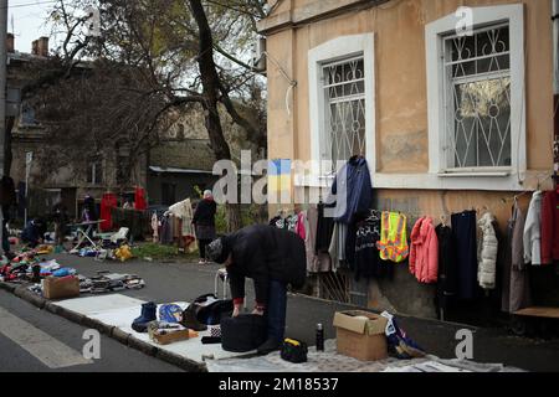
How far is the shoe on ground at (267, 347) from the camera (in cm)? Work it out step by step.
Edges: (255, 352), (282, 341)
Physical size ≈ 32.2 cm
Size in pixels = √((282 - 255)² + (352 - 341)²) = 29 px
Focal length ≈ 620 px
Distance from the camera = focal length × physical size / size in pixels = 620 × 32.2 / 29 = 688.4 cm
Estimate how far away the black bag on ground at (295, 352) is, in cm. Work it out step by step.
Edges: (280, 350), (307, 350)
Physical size ≈ 28.5 cm
Size in pixels = 307 - 280 = 27 px
Distance from the camera = focal length × physical size / size in pixels = 620 × 28.5 / 27 = 654.4 cm
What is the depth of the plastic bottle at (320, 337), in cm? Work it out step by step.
Edges: (320, 323), (319, 351)
Physical size ≈ 31.5 cm
Size in pixels = √((320 - 319)² + (351 - 323)²) = 28 px
Distance from the camera = focal length × physical size / size in pixels = 620 × 31.5 / 28 = 697.5 cm
